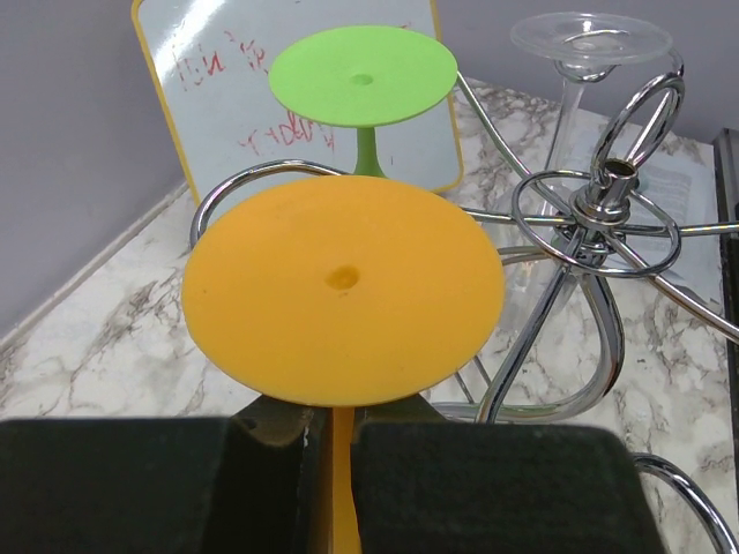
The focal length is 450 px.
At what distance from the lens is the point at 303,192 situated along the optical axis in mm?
124

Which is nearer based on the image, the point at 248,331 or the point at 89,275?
the point at 248,331

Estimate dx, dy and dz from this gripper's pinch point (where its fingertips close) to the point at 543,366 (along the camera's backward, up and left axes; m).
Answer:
(-0.337, -0.071, -0.190)

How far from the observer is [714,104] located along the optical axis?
0.78 m

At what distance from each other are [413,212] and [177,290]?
18.23 inches

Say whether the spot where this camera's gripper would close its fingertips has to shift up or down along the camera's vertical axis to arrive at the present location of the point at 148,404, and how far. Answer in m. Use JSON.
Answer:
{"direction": "down", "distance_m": 0.098}

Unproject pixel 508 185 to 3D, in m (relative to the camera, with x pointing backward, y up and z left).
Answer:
(-0.675, 0.146, -0.202)

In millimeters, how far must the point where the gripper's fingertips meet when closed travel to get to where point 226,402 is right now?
334

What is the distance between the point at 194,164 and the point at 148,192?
0.13 metres

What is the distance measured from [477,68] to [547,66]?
0.13 m

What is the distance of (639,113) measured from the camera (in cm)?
81.5

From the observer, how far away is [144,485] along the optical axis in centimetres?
3.1

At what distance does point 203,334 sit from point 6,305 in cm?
50.2

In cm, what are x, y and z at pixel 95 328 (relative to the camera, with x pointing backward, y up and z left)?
(-47.8, -4.9, 29.7)

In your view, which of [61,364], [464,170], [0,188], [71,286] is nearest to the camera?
[0,188]

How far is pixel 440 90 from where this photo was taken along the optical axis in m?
0.17

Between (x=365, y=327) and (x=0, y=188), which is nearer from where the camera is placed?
(x=365, y=327)

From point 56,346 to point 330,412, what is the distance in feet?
1.62

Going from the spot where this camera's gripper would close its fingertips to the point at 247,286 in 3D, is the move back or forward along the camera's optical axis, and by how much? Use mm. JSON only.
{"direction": "back", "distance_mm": 48}

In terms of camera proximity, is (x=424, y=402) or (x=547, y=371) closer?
(x=424, y=402)

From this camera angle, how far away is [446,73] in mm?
173

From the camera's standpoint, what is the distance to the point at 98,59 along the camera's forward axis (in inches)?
17.93

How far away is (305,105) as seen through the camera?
0.548 ft

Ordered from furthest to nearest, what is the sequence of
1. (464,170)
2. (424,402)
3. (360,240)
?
(464,170) → (360,240) → (424,402)

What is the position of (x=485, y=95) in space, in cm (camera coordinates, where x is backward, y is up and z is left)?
(-83.6, 34.8, -20.8)

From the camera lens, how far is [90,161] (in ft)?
1.61

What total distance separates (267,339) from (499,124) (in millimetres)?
782
